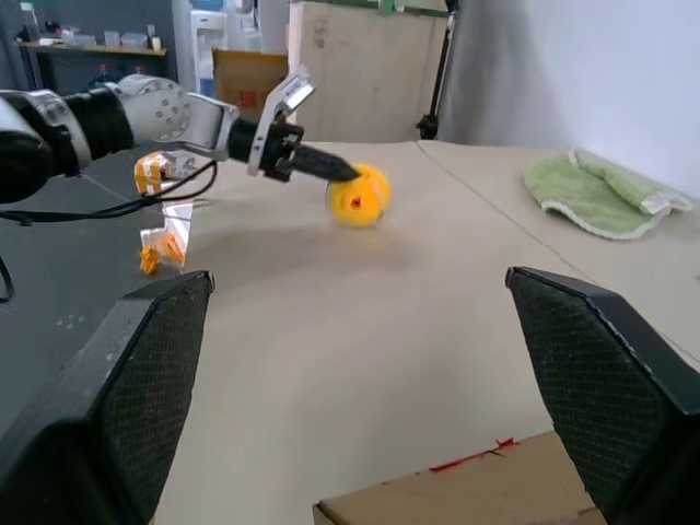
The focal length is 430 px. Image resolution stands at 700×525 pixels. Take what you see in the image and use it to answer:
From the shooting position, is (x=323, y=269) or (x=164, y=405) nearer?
(x=164, y=405)

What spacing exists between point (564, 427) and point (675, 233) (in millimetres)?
614

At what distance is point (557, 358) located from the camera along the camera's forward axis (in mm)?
81

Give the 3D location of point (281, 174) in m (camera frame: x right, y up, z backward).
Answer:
(-0.064, 0.086, -0.444)

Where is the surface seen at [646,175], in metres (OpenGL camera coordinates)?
(0.550, 0.151, -0.777)

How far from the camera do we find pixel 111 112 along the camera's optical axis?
1.181 ft

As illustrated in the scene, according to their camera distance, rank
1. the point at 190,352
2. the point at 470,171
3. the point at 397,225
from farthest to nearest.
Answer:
the point at 470,171 > the point at 397,225 > the point at 190,352

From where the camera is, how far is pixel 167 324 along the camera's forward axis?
0.250 feet

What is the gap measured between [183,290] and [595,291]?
0.08 meters

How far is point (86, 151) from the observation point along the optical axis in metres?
0.35

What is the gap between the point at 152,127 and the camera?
1.259 ft

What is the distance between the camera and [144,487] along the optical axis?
6.5 cm

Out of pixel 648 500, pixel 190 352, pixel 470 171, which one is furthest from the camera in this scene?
pixel 470 171

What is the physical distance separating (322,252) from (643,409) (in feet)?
1.23

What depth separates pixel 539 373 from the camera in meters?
0.09

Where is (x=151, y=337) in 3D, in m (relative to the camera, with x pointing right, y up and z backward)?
(-0.031, -0.013, -0.069)

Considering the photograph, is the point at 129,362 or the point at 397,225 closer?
the point at 129,362

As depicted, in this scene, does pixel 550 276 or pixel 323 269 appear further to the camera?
pixel 323 269

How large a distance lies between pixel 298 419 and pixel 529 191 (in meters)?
0.53

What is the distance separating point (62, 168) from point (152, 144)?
0.09 m

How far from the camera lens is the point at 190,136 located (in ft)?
1.35

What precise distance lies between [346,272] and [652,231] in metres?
0.43

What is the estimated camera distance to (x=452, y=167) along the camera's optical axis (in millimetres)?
705
